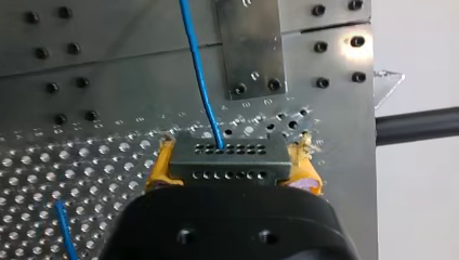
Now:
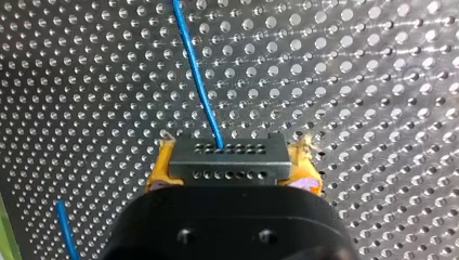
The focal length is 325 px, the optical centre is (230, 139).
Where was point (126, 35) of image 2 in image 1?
out of view
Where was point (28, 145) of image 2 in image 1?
out of view
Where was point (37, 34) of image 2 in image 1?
out of view
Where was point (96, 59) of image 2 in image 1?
out of view
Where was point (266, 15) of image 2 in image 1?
out of view
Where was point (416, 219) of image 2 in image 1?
out of view
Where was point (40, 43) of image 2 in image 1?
out of view
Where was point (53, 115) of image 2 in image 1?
out of view
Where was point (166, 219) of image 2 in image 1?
on the gripper
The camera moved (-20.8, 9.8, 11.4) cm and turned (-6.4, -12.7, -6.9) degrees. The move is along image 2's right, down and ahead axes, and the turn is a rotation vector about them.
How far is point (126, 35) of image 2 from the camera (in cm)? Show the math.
In image 1: out of view, so can't triangulate
Depth by eye ≈ 32.3 cm
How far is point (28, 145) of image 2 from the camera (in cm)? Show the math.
In image 1: out of view, so can't triangulate
Depth by eye ≈ 41.3 cm
